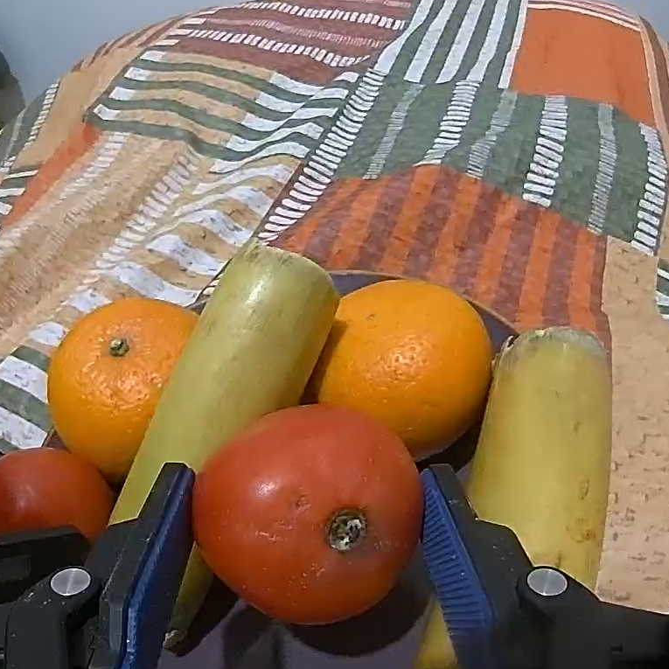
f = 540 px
Pick the nearer of the tomato at pixel [306, 512] and the small orange at pixel [111, 365]. Reply in plain English.
=> Comparing how far the tomato at pixel [306, 512] and the small orange at pixel [111, 365] are from the camera, the nearer is the tomato.
How wide is the tomato at pixel [306, 512], so I know how far to open the claw? Reply in plain English.
=> To grasp the tomato at pixel [306, 512], the gripper must open about 4.6 centimeters.
How far are the tomato at pixel [306, 512] and the small orange at pixel [111, 365] from each other? Reply in plain English.
=> The estimated distance from the small orange at pixel [111, 365] to the tomato at pixel [306, 512] is 9.4 centimeters.
